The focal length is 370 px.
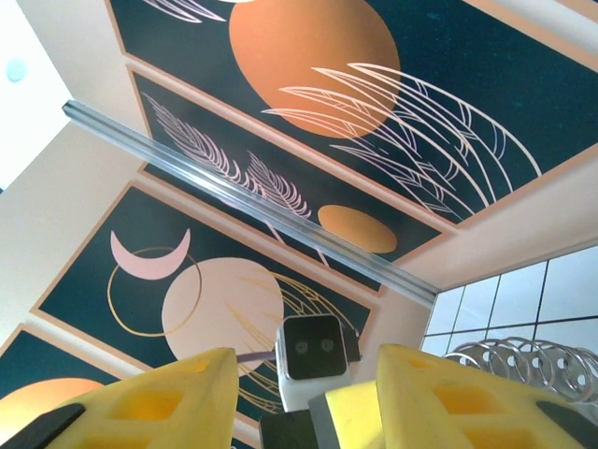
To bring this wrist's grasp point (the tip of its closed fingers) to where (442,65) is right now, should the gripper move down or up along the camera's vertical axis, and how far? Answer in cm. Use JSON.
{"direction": "up", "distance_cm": 20.2}

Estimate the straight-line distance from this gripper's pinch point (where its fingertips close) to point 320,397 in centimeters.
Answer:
10.0

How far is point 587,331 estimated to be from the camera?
0.413m

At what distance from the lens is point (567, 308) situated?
45.5 cm

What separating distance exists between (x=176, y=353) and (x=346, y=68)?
608mm

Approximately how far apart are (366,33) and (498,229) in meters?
0.361

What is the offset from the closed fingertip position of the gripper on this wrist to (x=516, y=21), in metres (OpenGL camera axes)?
(0.185, 0.213, -0.221)

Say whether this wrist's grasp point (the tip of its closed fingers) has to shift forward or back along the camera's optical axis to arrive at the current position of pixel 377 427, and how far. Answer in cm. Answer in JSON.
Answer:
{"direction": "forward", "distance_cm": 5.9}

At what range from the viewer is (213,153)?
76.4 cm

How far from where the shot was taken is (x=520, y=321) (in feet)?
1.711

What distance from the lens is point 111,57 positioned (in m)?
0.629

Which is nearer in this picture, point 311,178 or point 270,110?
point 270,110

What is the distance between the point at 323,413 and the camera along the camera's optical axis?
0.176 metres

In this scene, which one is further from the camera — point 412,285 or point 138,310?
point 412,285

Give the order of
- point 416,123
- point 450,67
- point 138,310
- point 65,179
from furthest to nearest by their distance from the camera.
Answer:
point 65,179, point 138,310, point 416,123, point 450,67

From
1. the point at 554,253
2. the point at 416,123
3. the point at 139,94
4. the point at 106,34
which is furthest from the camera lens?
the point at 139,94

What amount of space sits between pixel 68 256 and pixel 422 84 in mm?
731

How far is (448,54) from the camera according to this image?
36.5 centimetres

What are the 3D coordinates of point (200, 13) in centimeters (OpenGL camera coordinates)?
(-12.4, 27.0, -46.1)

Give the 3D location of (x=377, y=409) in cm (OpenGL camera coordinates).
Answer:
(3.3, -7.7, -15.6)

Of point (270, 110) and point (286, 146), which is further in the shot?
point (286, 146)

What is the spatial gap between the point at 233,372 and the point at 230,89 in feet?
1.775

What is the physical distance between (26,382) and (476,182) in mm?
828

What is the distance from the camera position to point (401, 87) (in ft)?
1.389

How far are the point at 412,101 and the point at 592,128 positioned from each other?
0.180 m

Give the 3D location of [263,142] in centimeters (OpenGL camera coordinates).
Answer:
(-6.1, 15.0, -64.7)

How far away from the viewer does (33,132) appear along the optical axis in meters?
2.088
